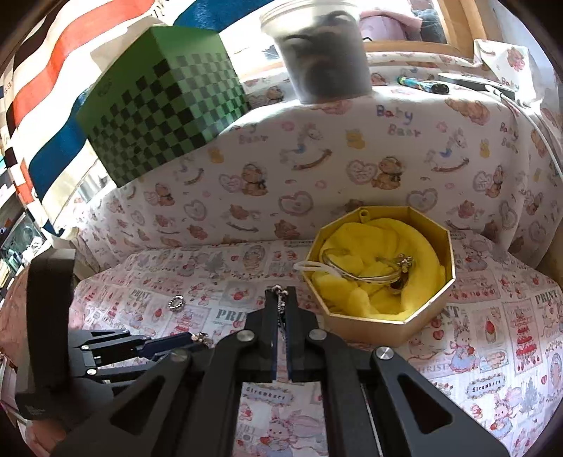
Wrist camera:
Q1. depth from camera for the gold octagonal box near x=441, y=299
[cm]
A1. 11.1

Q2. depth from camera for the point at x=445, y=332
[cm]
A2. 11.5

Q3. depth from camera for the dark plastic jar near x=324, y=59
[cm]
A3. 13.2

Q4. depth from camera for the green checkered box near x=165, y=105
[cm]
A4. 14.4

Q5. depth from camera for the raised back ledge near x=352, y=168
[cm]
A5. 18.2

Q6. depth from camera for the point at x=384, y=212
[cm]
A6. 19.1

